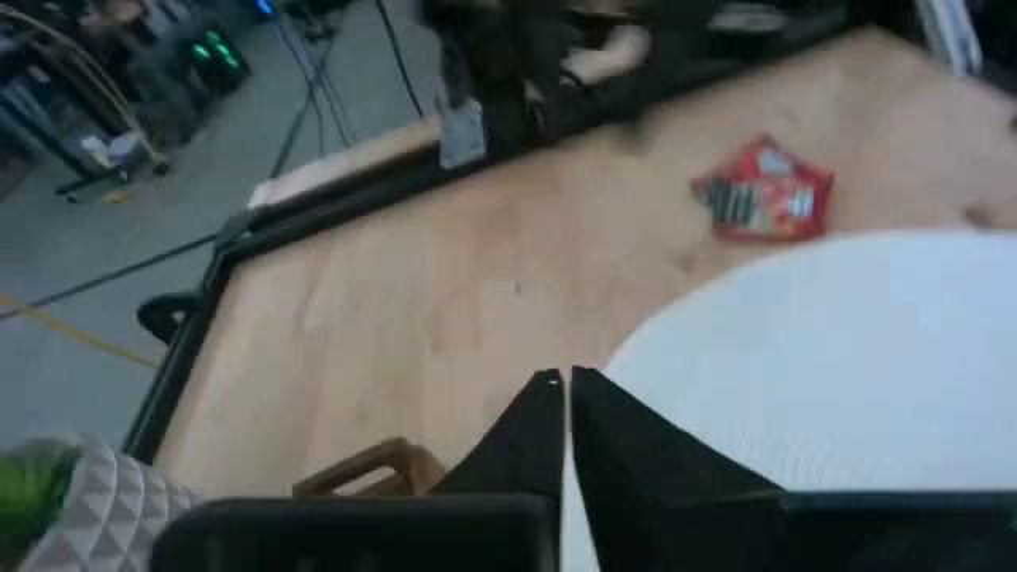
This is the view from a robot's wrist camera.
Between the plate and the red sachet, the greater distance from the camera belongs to the red sachet.
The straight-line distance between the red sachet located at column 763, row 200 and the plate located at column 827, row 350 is 127 mm.
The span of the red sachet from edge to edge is 99 mm.
